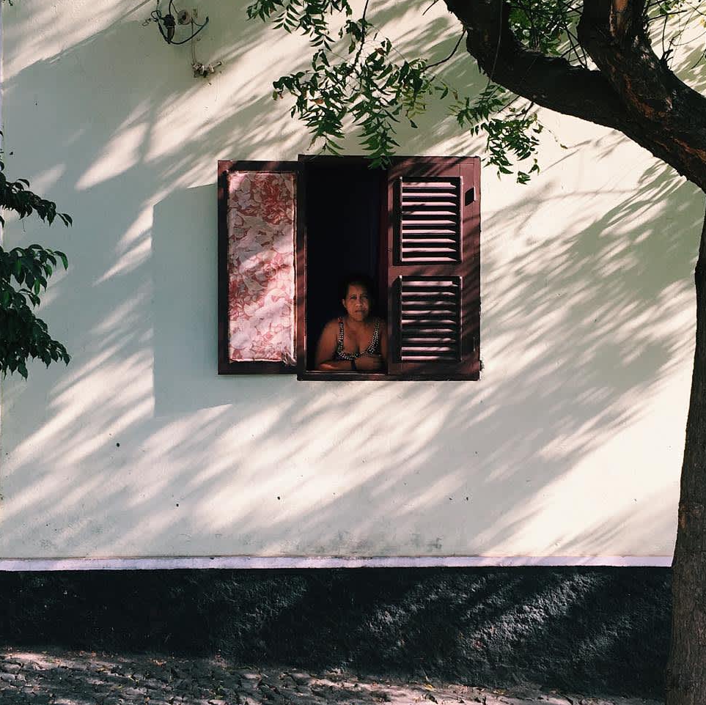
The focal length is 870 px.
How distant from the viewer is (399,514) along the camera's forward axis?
5.33 meters

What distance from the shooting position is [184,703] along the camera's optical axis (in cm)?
474

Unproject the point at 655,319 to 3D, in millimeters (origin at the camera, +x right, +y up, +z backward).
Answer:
(1878, 206, -5435)

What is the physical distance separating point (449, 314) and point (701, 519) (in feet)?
7.02

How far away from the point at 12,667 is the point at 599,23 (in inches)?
177

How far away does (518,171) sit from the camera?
509 centimetres

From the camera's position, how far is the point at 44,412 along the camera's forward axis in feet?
17.3

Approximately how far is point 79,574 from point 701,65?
4.90 m

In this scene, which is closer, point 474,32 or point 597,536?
point 474,32

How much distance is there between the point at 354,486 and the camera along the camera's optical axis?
532cm

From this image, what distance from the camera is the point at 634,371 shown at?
542 centimetres

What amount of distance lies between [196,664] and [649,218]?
387 cm

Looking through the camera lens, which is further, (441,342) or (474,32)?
(441,342)

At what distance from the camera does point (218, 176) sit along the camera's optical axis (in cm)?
527

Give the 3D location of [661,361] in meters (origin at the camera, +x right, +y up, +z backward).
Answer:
(1.91, -0.06, -5.43)

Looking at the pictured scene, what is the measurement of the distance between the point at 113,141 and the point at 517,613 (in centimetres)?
377

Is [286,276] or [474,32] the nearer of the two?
[474,32]

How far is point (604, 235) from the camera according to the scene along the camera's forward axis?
5.42m

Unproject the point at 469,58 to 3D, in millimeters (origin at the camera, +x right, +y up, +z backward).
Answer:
(710, 1789, -5358)

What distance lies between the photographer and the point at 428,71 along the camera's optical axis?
17.5ft

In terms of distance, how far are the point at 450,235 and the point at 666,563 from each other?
2.42m
